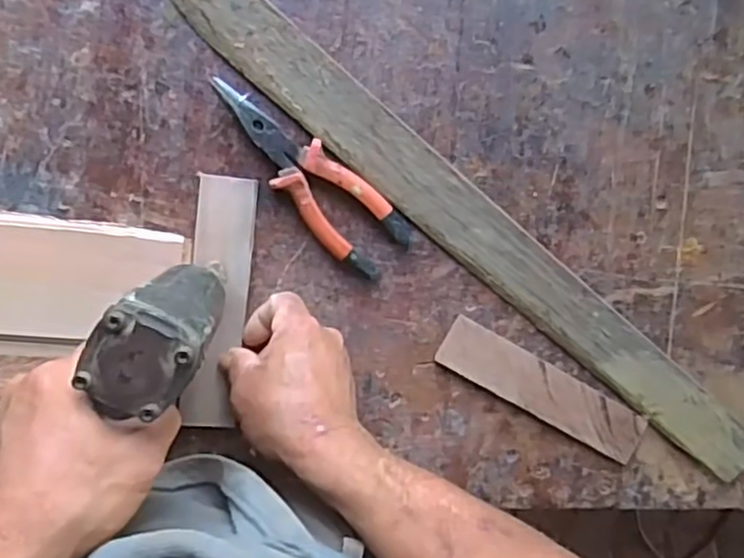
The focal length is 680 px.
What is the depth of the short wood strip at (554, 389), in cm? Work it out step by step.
Edges: (445, 336), (639, 444)
True size across the view ≈ 18.5 cm
Apparent size = √((639 - 445)² + (444 - 336)²) = 222 px
Distance from the camera = focal length × true size / apparent size = 680 × 18.5 / 222 = 56.7 cm
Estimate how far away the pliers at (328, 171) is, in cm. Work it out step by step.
Edges: (213, 75), (405, 247)
True size across the view ≈ 19.7 cm
Apparent size = √((405 - 213)² + (247 - 75)²) = 258 px
Distance from the camera = focal length × true size / apparent size = 680 × 19.7 / 258 = 51.9 cm
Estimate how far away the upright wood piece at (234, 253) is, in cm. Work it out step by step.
Edges: (229, 177), (205, 426)
True size across the view ≈ 19.1 cm
Apparent size = √((229 - 205)² + (426 - 177)²) = 250 px
Distance from the camera = focal length × true size / apparent size = 680 × 19.1 / 250 = 52.0 cm
